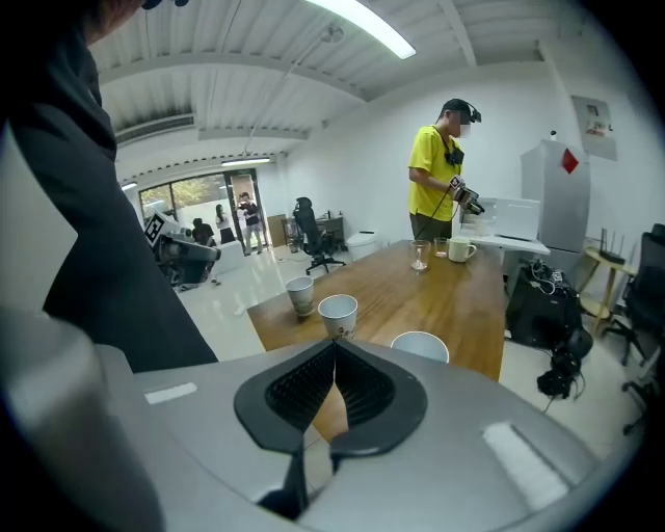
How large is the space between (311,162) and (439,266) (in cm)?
401.7

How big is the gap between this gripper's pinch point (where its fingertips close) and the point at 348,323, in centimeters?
17.2

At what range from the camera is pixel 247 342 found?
127.6 centimetres

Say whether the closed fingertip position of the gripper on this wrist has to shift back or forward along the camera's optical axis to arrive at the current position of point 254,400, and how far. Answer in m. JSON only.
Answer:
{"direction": "back", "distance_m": 0.056}

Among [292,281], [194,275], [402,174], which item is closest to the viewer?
[194,275]

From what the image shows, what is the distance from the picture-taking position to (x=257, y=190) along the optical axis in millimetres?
4532

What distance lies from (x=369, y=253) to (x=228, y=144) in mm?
4171

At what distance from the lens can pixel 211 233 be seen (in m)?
2.891

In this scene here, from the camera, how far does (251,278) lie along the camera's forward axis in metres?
2.665

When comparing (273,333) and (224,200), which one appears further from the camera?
(224,200)

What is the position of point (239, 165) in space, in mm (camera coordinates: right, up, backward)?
(-2926, 3010, -3969)

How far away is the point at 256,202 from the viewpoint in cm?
461.1

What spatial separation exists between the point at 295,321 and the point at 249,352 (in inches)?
46.99

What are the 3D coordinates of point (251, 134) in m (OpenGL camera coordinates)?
(-1.628, 2.549, -2.384)

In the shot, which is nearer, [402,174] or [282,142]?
[402,174]

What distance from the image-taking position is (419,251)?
1.752 ft

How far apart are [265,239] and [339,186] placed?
3080mm

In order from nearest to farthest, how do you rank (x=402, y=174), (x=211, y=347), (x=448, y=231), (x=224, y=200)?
(x=448, y=231), (x=211, y=347), (x=402, y=174), (x=224, y=200)

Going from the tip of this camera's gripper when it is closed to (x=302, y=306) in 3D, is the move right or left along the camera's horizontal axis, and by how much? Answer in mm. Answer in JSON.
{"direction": "left", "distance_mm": 72}

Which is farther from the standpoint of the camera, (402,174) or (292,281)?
(402,174)

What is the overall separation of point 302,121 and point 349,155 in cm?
140.9

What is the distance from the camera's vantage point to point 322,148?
10.033ft

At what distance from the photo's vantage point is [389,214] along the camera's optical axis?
2.415 meters

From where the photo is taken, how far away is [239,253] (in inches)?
132.18

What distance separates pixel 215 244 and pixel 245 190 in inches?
90.04

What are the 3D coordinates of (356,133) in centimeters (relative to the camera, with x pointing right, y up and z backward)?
(40.6, 229.5, -230.3)

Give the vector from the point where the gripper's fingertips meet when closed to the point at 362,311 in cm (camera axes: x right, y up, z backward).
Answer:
(8.0, -7.2, -28.4)
